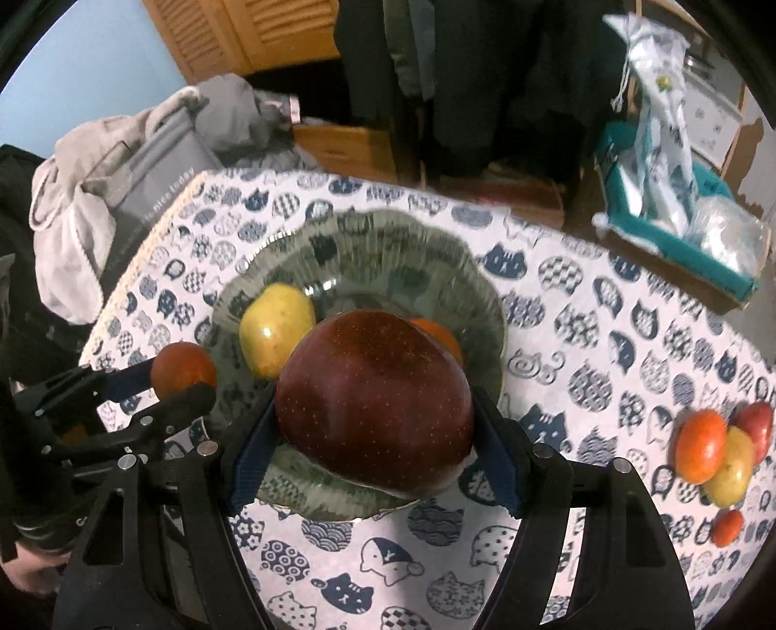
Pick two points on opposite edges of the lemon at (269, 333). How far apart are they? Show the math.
Physical size: about 7.3 cm
Edges: (247, 364), (300, 290)
Size in pixels = sqrt((300 - 247)^2 + (364 - 290)^2) = 91 px
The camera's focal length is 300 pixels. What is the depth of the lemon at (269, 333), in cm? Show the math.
Depth = focal length * physical size / size in pixels = 300 * 7.3 / 91 = 24.1 cm
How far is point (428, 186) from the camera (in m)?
0.79
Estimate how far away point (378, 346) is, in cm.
8.5
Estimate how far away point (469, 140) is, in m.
0.40
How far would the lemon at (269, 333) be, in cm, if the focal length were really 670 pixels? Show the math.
Depth = focal length * physical size / size in pixels = 670 * 7.3 / 91 = 53.7 cm
